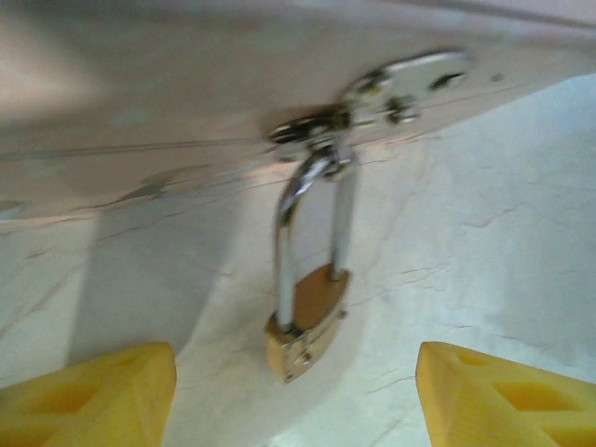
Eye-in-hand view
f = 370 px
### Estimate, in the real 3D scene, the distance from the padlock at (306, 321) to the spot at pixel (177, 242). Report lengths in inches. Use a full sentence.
The distance separating the padlock at (306, 321) and the spot at pixel (177, 242) is roughly 1.7 in.

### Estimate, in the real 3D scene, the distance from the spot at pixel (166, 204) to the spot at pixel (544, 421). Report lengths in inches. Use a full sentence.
The distance separating the spot at pixel (166, 204) and the spot at pixel (544, 421) is roughly 3.8 in.

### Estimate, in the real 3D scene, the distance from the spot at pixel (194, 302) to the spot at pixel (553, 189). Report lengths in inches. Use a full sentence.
The distance separating the spot at pixel (194, 302) and the spot at pixel (553, 189) is roughly 10.2 in.

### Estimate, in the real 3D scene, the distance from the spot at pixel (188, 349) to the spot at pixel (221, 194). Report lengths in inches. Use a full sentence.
The distance separating the spot at pixel (188, 349) and the spot at pixel (221, 194) is roughly 1.8 in.

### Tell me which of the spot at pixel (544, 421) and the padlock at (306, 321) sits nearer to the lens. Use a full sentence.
Of the spot at pixel (544, 421) and the padlock at (306, 321), the shallower in depth is the spot at pixel (544, 421).

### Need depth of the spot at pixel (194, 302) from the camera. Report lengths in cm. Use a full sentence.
Seen from the camera, the spot at pixel (194, 302) lies at a depth of 10.4 cm.

